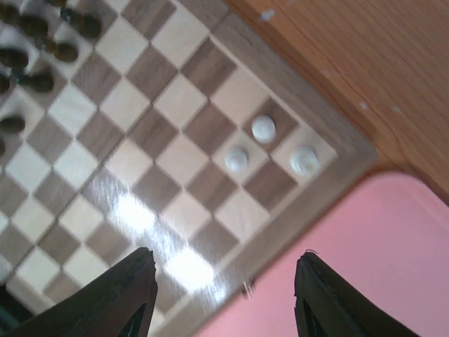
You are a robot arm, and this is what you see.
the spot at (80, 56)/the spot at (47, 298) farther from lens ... The spot at (47, 298).
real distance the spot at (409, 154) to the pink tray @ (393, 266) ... 9.1 cm.
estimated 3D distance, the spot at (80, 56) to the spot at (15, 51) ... 4.6 cm.
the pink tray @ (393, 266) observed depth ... 21.9 cm.
